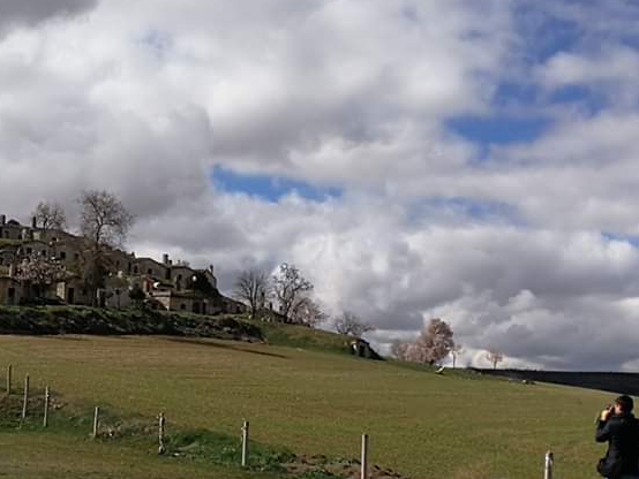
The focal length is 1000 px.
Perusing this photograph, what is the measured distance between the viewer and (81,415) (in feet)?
135

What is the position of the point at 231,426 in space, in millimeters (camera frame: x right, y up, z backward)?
(-3830, -8175, -42744)

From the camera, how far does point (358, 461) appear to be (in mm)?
33239

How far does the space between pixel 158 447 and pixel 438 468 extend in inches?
393

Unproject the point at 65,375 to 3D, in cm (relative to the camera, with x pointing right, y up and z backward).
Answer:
(-1613, -873, -6161)

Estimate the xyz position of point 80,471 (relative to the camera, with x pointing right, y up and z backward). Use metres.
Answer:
(-6.49, -6.35, -26.27)

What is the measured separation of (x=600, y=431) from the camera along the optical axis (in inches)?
809

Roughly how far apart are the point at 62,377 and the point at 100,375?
12.3ft

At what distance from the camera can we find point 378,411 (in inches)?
2411

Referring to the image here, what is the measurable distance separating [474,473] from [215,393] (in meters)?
29.1

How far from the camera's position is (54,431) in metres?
38.7

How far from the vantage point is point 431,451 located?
41.3 m

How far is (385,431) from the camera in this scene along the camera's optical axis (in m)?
48.8

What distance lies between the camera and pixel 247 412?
5035 cm

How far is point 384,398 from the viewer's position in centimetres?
7334

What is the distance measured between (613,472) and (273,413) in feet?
109
